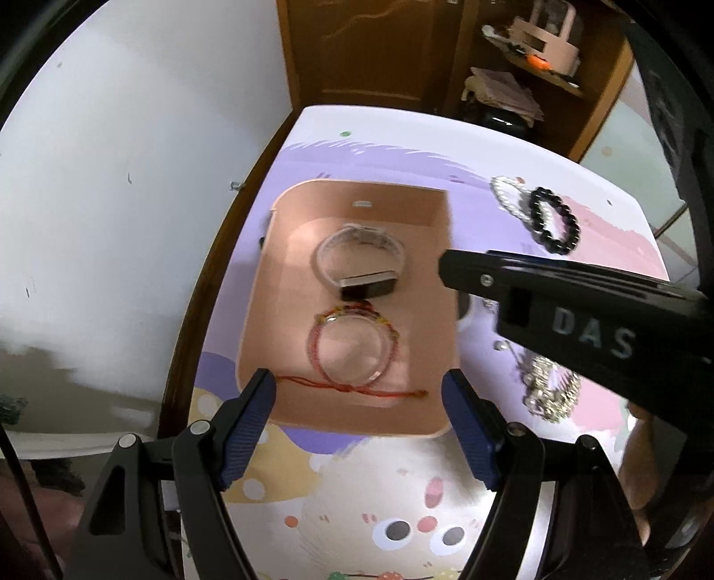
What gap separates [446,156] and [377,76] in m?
1.284

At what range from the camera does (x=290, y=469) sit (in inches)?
6.51

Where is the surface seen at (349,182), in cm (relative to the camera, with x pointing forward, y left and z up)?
(20.0, 0.4, 9.4)

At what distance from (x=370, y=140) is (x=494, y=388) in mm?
302

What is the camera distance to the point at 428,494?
158 mm

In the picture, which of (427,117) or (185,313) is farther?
(185,313)

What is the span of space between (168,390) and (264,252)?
0.876 meters

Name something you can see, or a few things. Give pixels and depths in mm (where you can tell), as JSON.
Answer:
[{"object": "peach tray", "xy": [263, 285], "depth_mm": 179}, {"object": "clear bangle", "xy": [352, 343]}, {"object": "beige band watch", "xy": [361, 263]}]

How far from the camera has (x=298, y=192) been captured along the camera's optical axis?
0.201 meters

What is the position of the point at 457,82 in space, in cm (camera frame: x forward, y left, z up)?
(98.1, -51.4, 111.1)

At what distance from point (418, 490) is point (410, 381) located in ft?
0.271

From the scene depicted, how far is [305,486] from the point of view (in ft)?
0.526

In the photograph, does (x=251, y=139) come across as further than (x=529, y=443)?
Yes

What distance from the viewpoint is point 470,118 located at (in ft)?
3.285

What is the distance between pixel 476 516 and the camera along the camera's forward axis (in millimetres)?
148

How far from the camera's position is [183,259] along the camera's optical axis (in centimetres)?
78.0

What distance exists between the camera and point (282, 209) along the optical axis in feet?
0.652

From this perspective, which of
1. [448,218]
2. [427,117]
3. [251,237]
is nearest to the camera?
[448,218]
